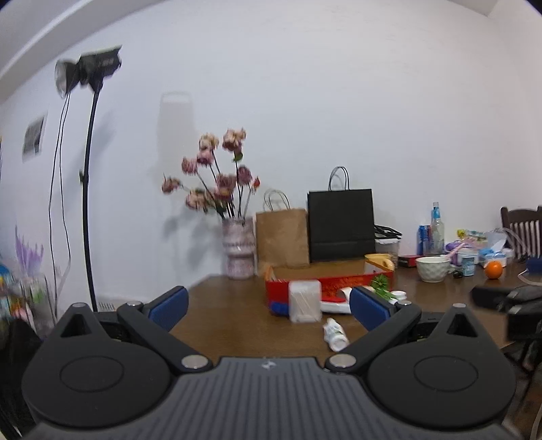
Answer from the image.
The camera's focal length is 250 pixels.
**the depth at the point at (x=239, y=339)? (Unit: inches) Roughly is fine. Tell me briefly.**
17 inches or so.

**From the camera, how far is the point at (x=436, y=88)? (Unit: inches) Roughly is fine. Tell me briefly.**
Close to 38 inches.

**Is the point at (x=320, y=251) in front of the point at (x=173, y=91), as seen from the camera? Reply YES or NO.**
YES

**Depth estimate for the point at (x=298, y=112), please. (Unit: inches) Roughly is fine. Tell me briefly.**
I'd estimate 41 inches.

**Tell me the distance from the camera to the point at (x=217, y=201). (Unit: inches) Roughly is fine. Tell me briefly.**
38 inches or so.

